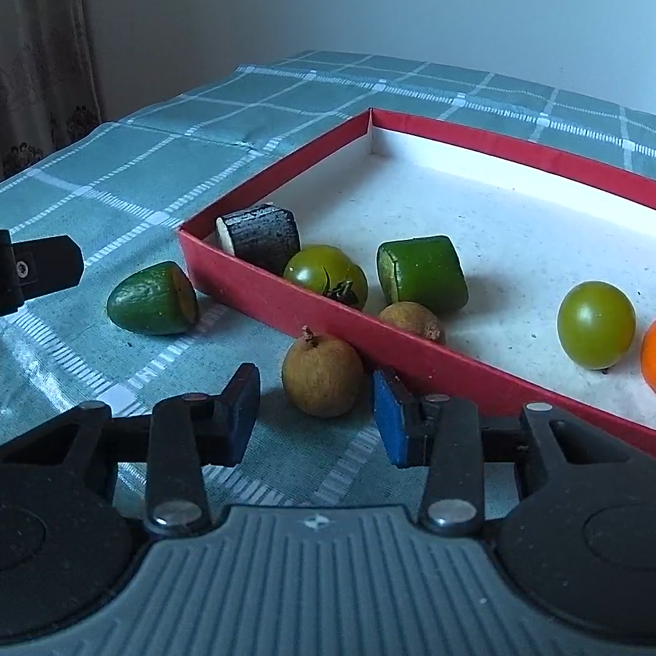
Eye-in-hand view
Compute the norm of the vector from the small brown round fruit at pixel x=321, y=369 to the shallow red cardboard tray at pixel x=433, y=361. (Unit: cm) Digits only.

3.7

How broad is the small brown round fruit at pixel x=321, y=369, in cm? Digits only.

2.9

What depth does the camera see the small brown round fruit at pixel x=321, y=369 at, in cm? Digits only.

15.1

